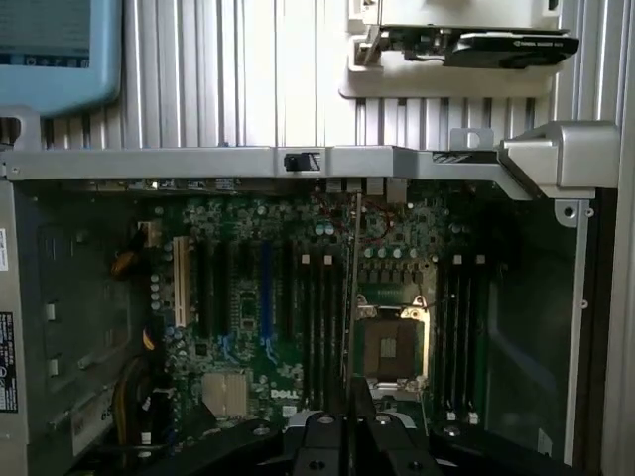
Measured from the camera, the point at x=467, y=420 sits behind the point at x=318, y=160 by 145 millimetres.
The segment joining the point at x=69, y=86 and the point at x=399, y=86 has a length of 307 millimetres.
The real-world distance between the point at x=344, y=288 and the point at x=414, y=21 is approximately 257 millimetres.
